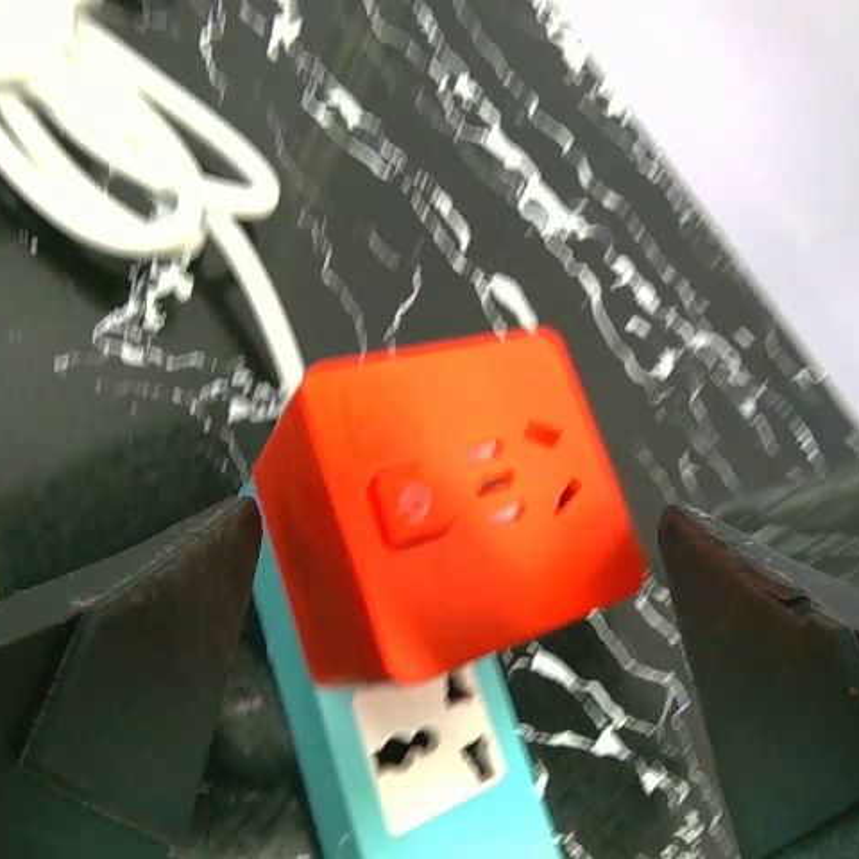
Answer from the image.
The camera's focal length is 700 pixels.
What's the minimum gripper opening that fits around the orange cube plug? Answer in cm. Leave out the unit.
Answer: 7.5
